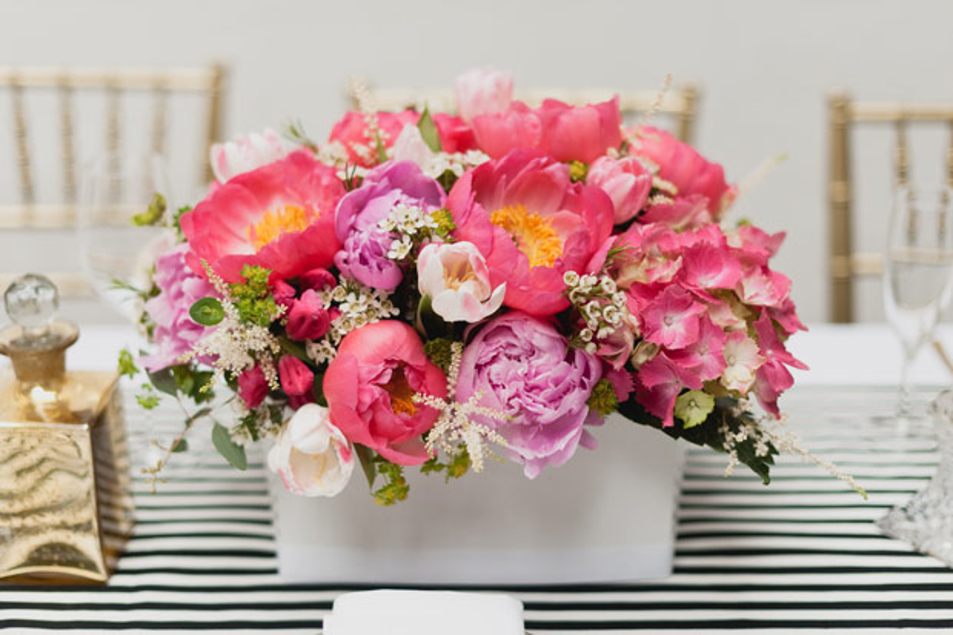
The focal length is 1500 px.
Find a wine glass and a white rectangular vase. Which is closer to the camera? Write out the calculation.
Wine glass: pixel (123, 226), depth ≈ 128.0 cm
White rectangular vase: pixel (498, 523), depth ≈ 104.0 cm
Comparison: 104.0 < 128.0
Answer: white rectangular vase
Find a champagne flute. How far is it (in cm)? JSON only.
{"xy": [916, 280], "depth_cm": 122.8}
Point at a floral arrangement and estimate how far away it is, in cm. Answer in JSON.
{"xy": [468, 292], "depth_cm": 91.3}
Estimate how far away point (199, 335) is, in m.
0.987
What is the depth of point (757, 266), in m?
0.994
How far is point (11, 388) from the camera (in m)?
1.038
